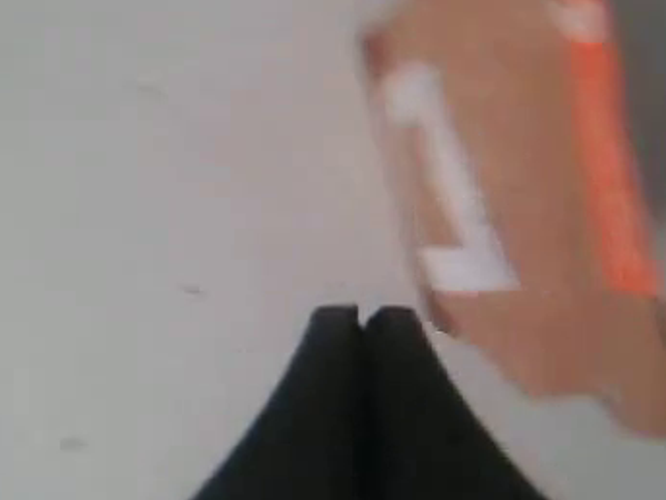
* **the surface at [41, 219] camera depth:** 349 millimetres
* **distance between the surface at [177, 33] and the surface at [239, 378]:** 129 millimetres
* **dist the surface at [41, 219] to the surface at [60, 384]:** 59 millimetres
* **lens-to-surface at [239, 378] distance:** 356 millimetres
* **estimated depth of the surface at [60, 384]:** 352 millimetres
* **the surface at [531, 429] ↔ the surface at [122, 12] distance:** 215 millimetres
* **the surface at [531, 429] depth estimate:** 360 millimetres
